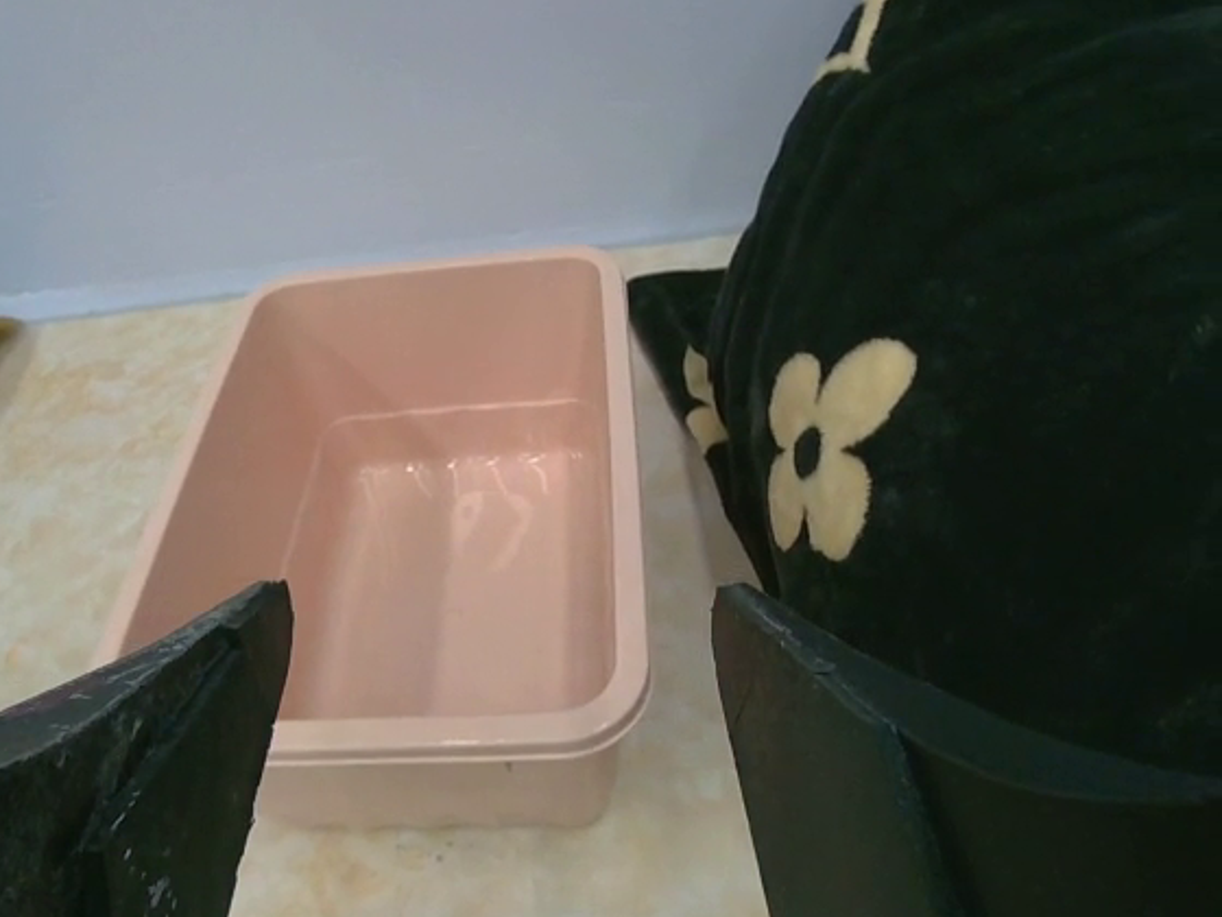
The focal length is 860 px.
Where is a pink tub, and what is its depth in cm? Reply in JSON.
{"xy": [409, 448], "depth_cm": 57.1}
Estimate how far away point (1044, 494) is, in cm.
23.0
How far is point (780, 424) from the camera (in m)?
0.370
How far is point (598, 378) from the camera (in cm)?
47.0
